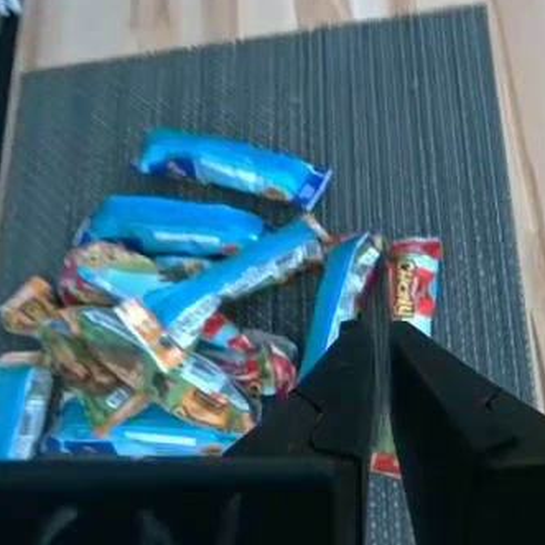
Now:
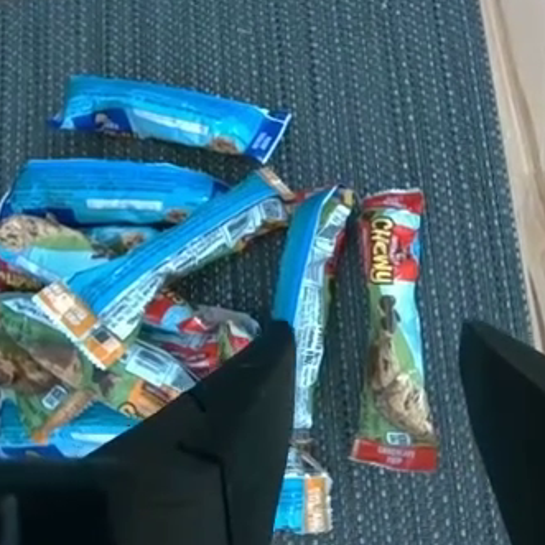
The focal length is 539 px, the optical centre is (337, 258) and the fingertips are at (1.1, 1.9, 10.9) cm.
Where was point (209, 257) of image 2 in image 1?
[259, 286]
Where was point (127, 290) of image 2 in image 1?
[191, 307]
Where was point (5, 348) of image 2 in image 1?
[79, 353]
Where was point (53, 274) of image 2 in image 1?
[124, 292]
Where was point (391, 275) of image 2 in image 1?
[411, 310]
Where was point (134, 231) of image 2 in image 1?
[193, 260]
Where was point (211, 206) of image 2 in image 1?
[260, 244]
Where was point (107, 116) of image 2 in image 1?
[177, 163]
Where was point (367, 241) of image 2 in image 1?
[393, 280]
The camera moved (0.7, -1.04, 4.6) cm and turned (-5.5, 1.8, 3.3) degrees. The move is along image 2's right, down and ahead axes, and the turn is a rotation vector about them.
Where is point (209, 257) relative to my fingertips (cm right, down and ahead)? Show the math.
Same point in image 1: (259, 286)
Lens distortion: small
Corrected for the turn = (259, 286) rotated by (5.5, -1.8, -3.3) degrees = (242, 239)
Shift in x = 242 - 209 = 33 px
Pixels from centre = 242 - 337 = -95 px
Depth = (focal length * move right - pixels from centre * move ahead) / shift = (539 * 0.7 - (-95) * 4.6) / 33 = (377.3 - (-437)) / 33 = 814.3 / 33 = 24.7 cm
Right of the camera = (x - centre x) * depth / focal length = (209 - 337) * 24.7 / 539 = -5.9 cm
Down from the camera = (y - centre y) * depth / focal length = (257 - 258) * 24.7 / 539 = 0.0 cm
From the fingertips = (right, down, depth) - fingertips = (-5.9, 0.0, 24.7) - (1.1, 1.9, 10.9) = (-7.0, -1.9, 13.8) cm
Would closing now pinch that exact spot? no
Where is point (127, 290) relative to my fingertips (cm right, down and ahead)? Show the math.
Same point in image 1: (191, 307)
Lens distortion: small
Corrected for the turn = (191, 307) rotated by (5.5, -1.8, -3.3) degrees = (175, 264)
Shift in x = 175 - 127 = 48 px
Pixels from centre = 175 - 337 = -162 px
Depth = (focal length * move right - pixels from centre * move ahead) / shift = (539 * 0.7 - (-162) * 4.6) / 48 = (377.3 - (-745.2)) / 48 = 1122.5 / 48 = 23.4 cm
Right of the camera = (x - centre x) * depth / focal length = (127 - 337) * 23.4 / 539 = -9.1 cm
Down from the camera = (y - centre y) * depth / focal length = (290 - 258) * 23.4 / 539 = 1.4 cm
From the fingertips = (right, down, depth) - fingertips = (-9.1, 1.4, 23.4) - (1.1, 1.9, 10.9) = (-10.2, -0.5, 12.5) cm
Would closing now pinch that exact spot? no
